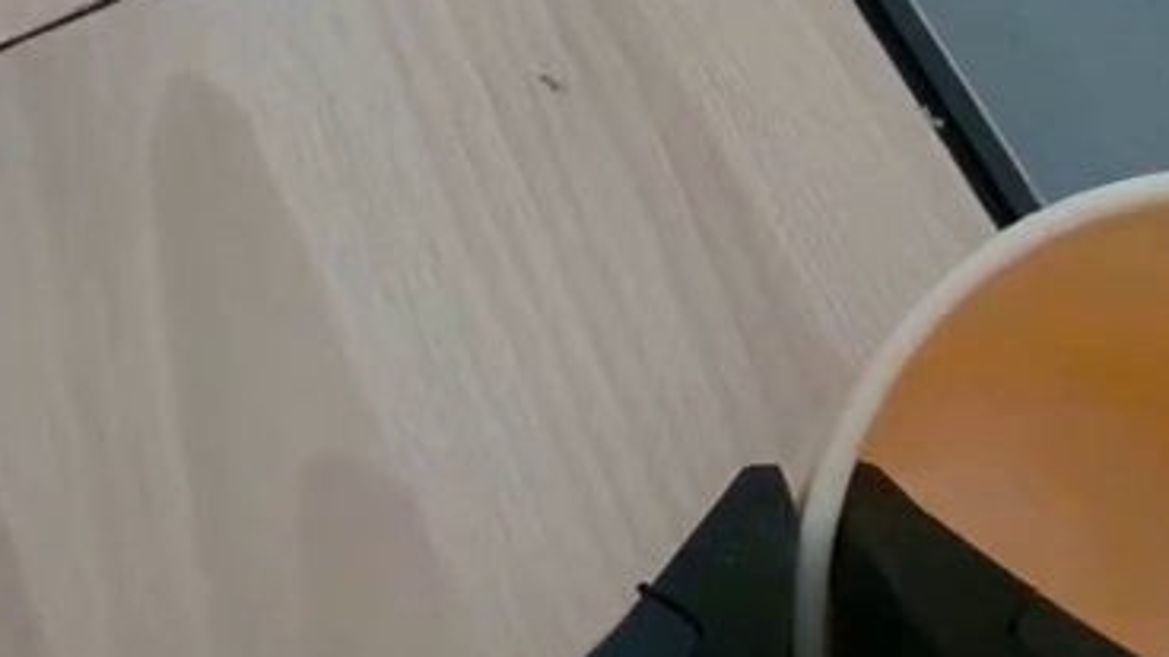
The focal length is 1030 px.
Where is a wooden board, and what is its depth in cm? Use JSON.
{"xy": [439, 230], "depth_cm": 20.3}
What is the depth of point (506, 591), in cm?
18.4
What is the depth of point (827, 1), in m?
0.215
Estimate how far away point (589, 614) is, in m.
0.183
